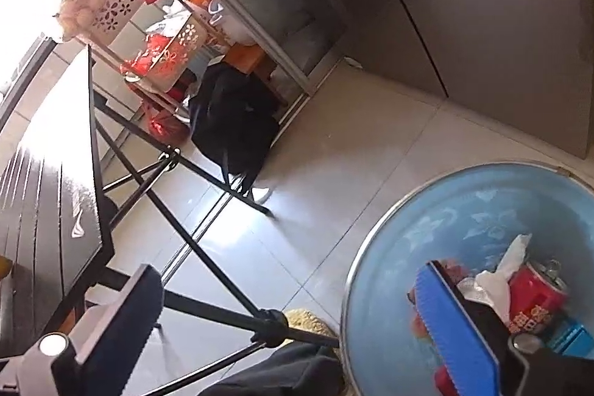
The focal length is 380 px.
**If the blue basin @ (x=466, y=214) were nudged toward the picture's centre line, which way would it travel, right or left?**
left

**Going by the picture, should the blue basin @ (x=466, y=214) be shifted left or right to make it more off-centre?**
right

